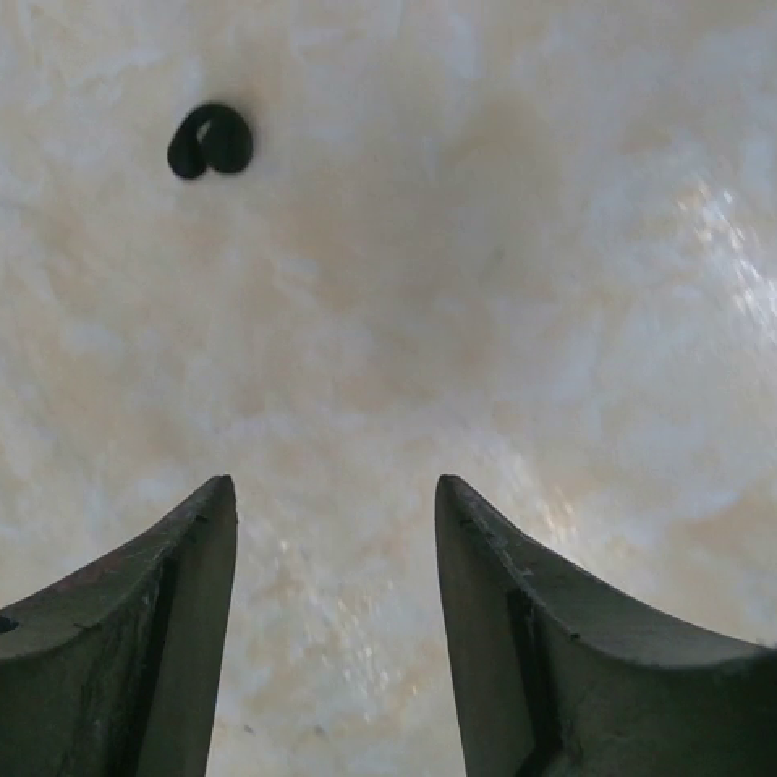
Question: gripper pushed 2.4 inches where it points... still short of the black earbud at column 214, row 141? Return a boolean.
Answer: True

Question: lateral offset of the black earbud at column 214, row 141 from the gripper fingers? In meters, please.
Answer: 0.037 meters to the left.

